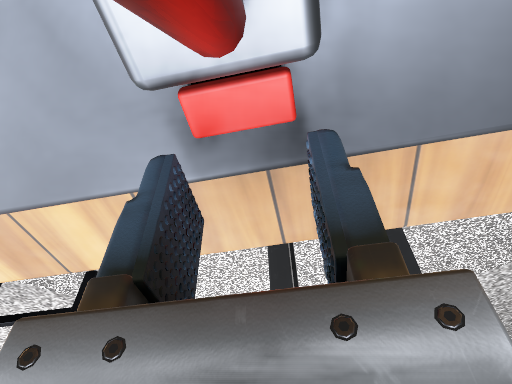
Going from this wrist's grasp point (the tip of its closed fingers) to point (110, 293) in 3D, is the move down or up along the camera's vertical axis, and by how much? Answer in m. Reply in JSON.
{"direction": "down", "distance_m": 0.028}

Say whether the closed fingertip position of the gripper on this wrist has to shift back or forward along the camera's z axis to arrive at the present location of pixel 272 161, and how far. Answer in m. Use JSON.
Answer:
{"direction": "forward", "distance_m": 0.021}

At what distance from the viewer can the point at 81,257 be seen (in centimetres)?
26.6

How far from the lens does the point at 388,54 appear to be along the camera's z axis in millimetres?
120

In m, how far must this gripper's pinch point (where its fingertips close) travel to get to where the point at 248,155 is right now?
0.022

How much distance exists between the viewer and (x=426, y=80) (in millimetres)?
127

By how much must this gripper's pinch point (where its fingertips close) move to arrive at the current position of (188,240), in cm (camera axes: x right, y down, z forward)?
(-2.2, 2.2, -0.9)

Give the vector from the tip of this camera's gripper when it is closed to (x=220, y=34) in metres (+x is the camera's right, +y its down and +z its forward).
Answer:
(-0.005, -0.031, -0.056)

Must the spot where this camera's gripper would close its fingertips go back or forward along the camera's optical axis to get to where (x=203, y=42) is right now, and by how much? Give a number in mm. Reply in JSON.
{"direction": "back", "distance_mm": 56}

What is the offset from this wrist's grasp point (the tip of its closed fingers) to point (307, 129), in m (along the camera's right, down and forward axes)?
(0.024, -0.022, 0.009)

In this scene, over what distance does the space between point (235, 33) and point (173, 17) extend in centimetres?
3.3

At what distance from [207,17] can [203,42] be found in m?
0.014

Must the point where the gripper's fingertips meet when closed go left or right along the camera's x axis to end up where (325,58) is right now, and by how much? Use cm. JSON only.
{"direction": "right", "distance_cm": 2.7}

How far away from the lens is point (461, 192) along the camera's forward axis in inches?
8.86

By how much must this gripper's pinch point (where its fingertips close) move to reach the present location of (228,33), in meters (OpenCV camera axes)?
(-0.004, -0.033, -0.052)

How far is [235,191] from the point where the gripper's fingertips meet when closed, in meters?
0.089

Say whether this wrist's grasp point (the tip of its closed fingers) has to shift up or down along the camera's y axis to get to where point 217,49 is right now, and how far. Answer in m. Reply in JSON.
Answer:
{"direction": "up", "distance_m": 0.032}

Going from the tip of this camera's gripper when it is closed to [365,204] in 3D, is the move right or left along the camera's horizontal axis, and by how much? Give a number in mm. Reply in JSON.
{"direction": "right", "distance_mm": 31}

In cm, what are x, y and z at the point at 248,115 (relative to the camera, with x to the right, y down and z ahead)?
(-0.3, -2.8, 12.2)
